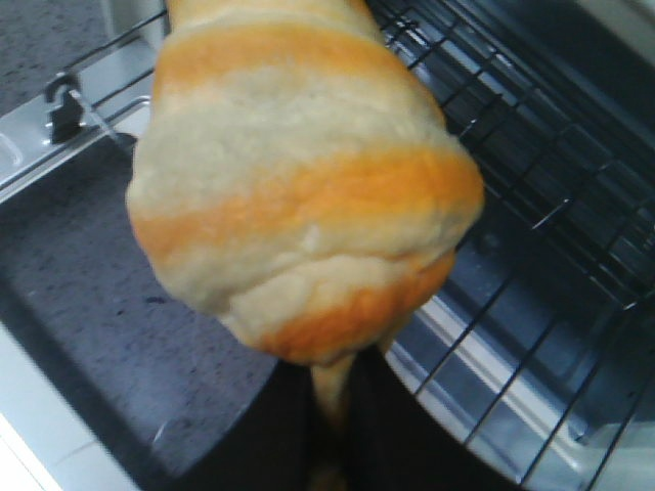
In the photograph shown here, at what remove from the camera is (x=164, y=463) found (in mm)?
216

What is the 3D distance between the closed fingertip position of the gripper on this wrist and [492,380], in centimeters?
13.4

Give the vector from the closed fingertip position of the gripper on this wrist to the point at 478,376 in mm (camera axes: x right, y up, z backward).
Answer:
(65, -32, -107)

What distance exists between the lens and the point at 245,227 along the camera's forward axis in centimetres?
8.9

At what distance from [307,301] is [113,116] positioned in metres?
0.19

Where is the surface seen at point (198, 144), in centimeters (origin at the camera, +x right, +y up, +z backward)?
(-2.6, 1.8, -9.9)

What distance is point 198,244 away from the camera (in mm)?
92

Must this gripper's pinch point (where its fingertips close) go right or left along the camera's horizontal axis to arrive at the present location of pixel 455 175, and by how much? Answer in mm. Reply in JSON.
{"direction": "right", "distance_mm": 24}

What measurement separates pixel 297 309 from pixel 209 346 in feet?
0.54

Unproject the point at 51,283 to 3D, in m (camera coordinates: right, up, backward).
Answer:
(-0.129, -0.023, -0.234)

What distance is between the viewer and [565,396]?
227 millimetres

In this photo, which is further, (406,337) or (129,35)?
(129,35)

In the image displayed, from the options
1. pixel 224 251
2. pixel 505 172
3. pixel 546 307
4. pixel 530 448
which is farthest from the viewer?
pixel 505 172

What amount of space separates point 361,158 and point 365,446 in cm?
4.9

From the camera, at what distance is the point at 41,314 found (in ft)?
0.74

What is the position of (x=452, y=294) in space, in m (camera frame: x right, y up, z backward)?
(0.058, -0.028, -0.240)

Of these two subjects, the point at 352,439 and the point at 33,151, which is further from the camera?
the point at 33,151

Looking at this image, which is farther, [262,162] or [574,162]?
[574,162]

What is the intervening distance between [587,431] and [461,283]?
0.266 feet

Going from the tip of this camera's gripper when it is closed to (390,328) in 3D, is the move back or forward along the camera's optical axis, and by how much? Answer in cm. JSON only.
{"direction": "back", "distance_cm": 1.8}

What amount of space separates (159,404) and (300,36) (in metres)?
0.18

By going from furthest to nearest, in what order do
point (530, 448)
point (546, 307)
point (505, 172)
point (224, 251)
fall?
point (505, 172) > point (546, 307) > point (530, 448) > point (224, 251)

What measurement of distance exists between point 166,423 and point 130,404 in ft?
0.06

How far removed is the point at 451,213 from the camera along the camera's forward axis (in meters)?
0.10

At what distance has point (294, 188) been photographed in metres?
0.09

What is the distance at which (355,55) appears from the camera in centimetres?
10.6

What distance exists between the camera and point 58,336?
0.739ft
